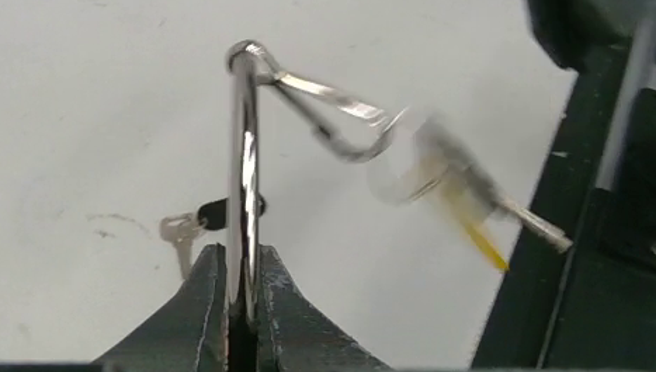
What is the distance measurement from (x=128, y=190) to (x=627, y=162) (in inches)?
14.25

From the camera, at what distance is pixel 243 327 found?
4.25 inches

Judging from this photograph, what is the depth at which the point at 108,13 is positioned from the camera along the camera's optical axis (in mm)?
548

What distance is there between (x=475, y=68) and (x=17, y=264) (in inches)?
15.78

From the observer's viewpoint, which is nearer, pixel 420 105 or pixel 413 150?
pixel 413 150

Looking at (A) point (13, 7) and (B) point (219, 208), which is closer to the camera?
(B) point (219, 208)

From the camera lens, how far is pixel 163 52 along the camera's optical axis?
517 millimetres

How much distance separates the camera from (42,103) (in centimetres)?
45.7

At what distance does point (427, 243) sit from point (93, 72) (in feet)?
0.99

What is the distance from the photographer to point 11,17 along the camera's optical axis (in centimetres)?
52.8

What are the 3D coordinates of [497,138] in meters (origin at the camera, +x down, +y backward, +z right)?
(-0.037, -0.489, 0.129)

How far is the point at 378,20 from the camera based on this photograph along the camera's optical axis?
0.58 meters

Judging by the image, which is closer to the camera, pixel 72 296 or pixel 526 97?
pixel 72 296

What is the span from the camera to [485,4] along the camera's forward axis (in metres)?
0.62

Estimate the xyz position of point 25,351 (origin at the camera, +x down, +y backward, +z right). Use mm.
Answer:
(92, -321, -168)

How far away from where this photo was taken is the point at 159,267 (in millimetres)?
370

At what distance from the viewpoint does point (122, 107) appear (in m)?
0.46

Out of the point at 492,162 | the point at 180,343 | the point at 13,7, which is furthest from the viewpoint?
the point at 13,7

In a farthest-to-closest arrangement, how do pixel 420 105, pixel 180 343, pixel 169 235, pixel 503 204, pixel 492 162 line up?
1. pixel 420 105
2. pixel 492 162
3. pixel 503 204
4. pixel 169 235
5. pixel 180 343

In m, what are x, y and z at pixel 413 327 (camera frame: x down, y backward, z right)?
(0.083, -0.365, 0.049)

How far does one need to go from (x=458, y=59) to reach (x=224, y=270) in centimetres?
47.2

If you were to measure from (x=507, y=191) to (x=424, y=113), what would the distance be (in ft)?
0.31

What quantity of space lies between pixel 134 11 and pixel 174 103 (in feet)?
0.46
